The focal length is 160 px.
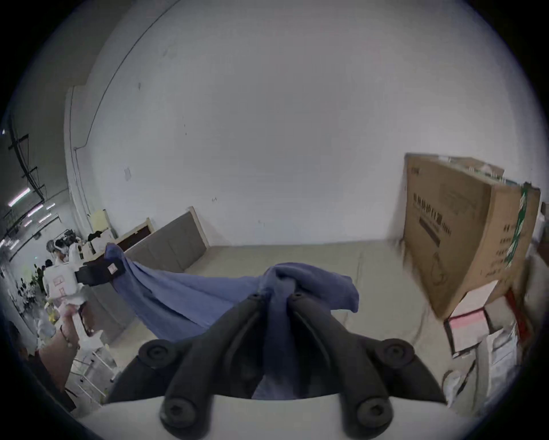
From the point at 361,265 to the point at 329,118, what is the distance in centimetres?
77.1

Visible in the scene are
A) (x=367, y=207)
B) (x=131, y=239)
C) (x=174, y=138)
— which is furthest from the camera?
(x=131, y=239)

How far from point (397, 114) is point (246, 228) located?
3.964ft

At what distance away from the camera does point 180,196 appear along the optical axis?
49.88 inches

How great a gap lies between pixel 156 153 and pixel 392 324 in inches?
77.24

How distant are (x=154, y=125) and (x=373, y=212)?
185.0 cm

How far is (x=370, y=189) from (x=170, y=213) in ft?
5.54

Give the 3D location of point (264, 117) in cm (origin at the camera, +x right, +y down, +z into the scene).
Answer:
(-5.5, -58.3, 80.0)

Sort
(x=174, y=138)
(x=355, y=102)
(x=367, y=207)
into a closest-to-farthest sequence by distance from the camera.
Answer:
(x=355, y=102) → (x=367, y=207) → (x=174, y=138)

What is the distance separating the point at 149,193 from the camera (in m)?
1.42

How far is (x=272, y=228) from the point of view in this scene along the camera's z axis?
110.3 centimetres

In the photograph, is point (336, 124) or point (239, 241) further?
point (239, 241)

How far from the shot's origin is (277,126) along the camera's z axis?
80.7 cm

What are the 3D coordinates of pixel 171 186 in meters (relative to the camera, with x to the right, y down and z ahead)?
(-0.922, -0.304, 1.253)

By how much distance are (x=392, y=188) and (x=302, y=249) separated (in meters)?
0.66

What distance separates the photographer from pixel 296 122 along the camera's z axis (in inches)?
30.24

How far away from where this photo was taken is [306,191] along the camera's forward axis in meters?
0.92

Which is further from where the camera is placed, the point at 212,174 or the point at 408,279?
the point at 212,174

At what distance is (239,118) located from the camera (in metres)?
0.84

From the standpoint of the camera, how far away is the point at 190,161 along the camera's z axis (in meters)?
1.08

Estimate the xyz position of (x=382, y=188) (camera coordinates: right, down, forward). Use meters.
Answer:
(0.602, -0.174, 0.764)

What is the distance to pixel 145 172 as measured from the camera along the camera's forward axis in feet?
4.31

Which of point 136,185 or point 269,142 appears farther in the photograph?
point 136,185
